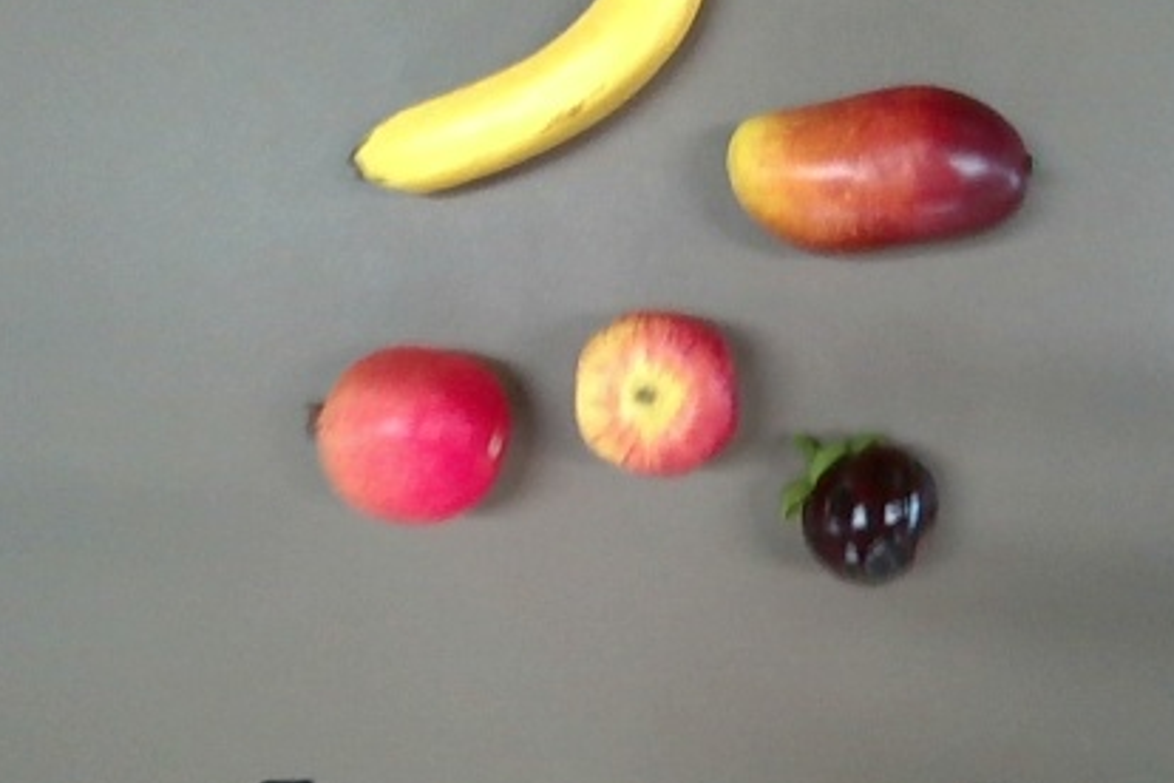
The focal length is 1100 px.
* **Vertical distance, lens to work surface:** 20 inches
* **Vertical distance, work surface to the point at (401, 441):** 3 inches
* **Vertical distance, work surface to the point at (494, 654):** 0 inches
